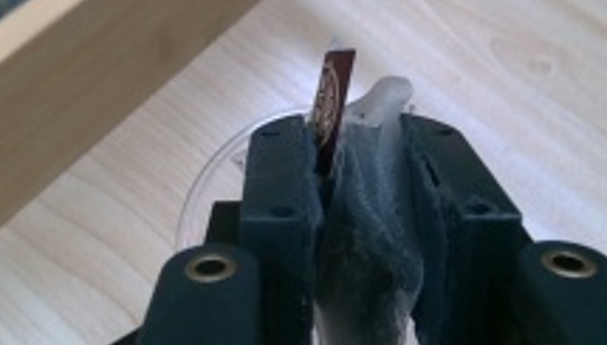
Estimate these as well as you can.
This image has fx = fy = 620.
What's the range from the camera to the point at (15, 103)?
~19.3 centimeters
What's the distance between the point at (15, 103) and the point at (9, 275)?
~7.0 centimeters
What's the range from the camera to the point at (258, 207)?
~8.0 centimeters
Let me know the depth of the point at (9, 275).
~22.7 centimeters
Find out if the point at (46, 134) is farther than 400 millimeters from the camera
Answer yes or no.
No
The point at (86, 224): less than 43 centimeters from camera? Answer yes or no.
Yes
